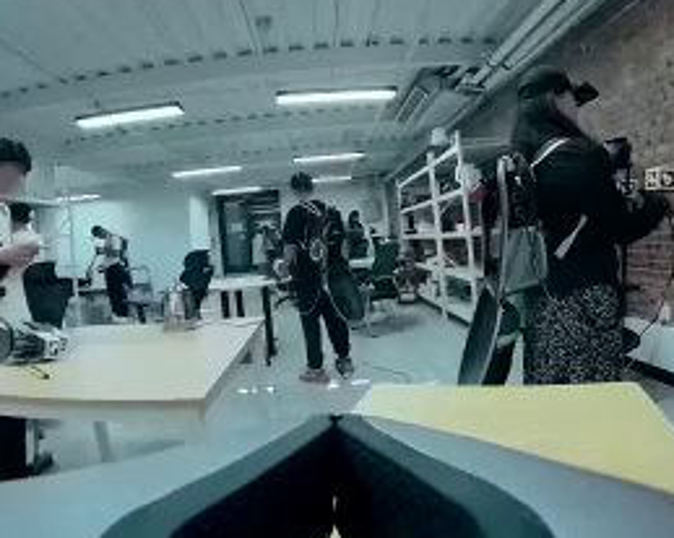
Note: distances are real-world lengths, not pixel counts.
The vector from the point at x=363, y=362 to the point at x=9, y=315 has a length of 2.59 m.
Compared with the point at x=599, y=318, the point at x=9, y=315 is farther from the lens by 0.35 m.
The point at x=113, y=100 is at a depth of 3.70 m.
